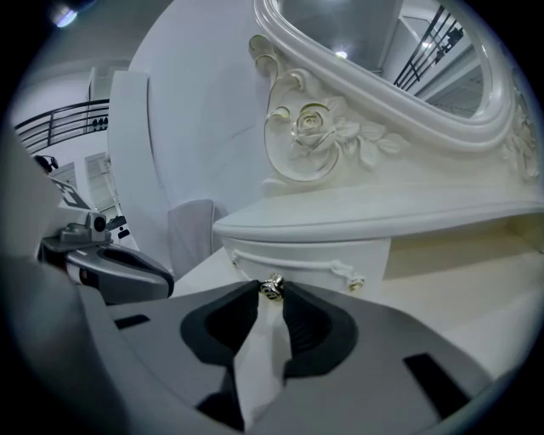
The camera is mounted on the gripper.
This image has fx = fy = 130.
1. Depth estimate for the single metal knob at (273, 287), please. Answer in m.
0.104
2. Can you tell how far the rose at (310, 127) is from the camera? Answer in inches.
5.7
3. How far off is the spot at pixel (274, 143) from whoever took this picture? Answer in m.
0.195
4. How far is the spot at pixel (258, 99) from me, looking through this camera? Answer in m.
0.213
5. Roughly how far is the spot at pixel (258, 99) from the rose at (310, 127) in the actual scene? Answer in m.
0.168
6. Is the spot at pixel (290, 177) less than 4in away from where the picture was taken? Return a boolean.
false
